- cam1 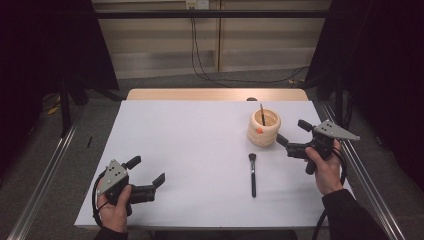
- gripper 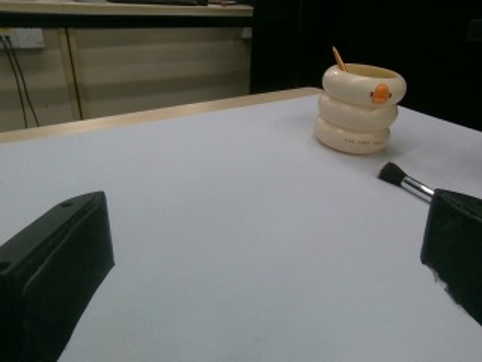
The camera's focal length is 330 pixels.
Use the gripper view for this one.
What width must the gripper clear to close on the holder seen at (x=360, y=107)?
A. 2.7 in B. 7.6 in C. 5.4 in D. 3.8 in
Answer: D
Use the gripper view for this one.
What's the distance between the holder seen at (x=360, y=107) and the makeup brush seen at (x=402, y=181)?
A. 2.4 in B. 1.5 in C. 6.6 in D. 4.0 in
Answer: D
